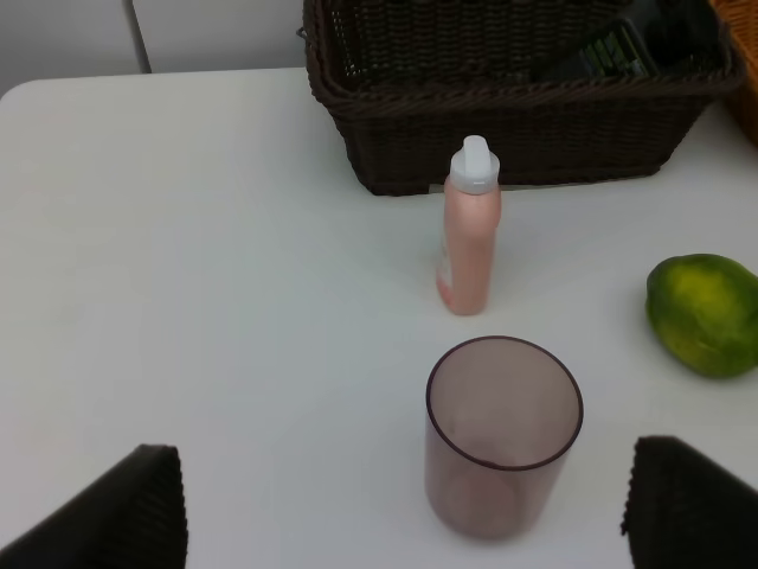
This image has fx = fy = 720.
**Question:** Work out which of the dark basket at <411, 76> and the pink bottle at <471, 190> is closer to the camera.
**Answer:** The pink bottle is in front.

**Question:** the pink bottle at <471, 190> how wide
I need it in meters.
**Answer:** About 0.031 m, judging by the image.

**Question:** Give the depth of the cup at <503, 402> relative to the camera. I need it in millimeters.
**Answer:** 370 mm or so.

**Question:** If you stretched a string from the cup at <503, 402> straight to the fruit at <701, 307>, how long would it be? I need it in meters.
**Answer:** Just about 0.135 m.

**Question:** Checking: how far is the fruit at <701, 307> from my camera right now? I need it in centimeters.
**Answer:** Roughly 41.2 cm from the viewpoint.

